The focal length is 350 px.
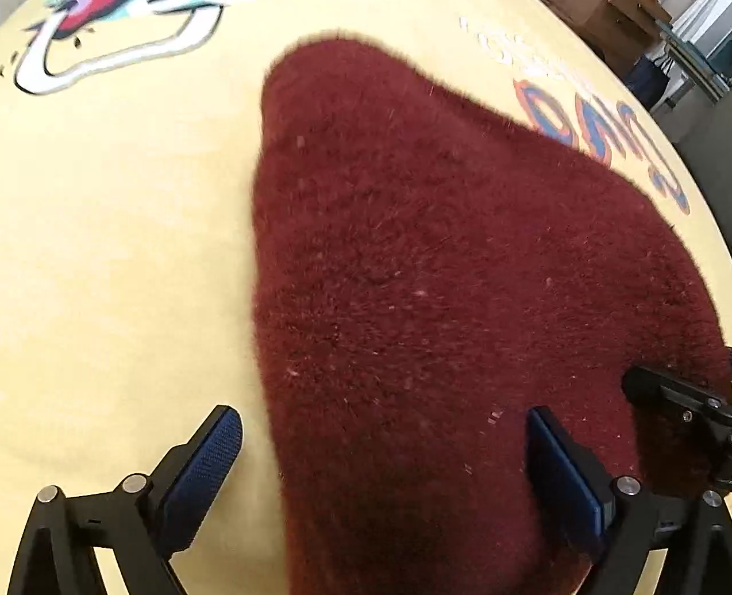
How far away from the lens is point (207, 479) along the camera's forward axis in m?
0.08

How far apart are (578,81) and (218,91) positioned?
19.52 inches

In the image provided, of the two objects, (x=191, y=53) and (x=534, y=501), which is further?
(x=191, y=53)

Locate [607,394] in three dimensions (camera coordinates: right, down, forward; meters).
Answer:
(0.098, 0.039, 0.116)

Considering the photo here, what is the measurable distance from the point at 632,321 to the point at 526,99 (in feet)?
0.89

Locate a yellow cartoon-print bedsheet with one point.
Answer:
[60,265]

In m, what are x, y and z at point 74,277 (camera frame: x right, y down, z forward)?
(-0.153, -0.012, 0.140)

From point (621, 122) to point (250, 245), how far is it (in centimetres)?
53.4

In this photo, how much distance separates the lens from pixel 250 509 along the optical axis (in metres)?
0.12

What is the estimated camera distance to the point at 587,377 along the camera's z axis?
0.386ft

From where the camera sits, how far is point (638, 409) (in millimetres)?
110

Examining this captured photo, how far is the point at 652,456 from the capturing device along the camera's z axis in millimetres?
102

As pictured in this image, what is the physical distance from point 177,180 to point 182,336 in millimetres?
90

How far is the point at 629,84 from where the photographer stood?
108.6 cm

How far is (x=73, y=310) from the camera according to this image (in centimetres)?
13.4

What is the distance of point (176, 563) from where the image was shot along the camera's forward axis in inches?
4.10

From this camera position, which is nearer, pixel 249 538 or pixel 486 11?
pixel 249 538

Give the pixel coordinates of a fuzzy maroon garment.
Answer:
(434, 295)

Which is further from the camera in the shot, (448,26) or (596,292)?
(448,26)
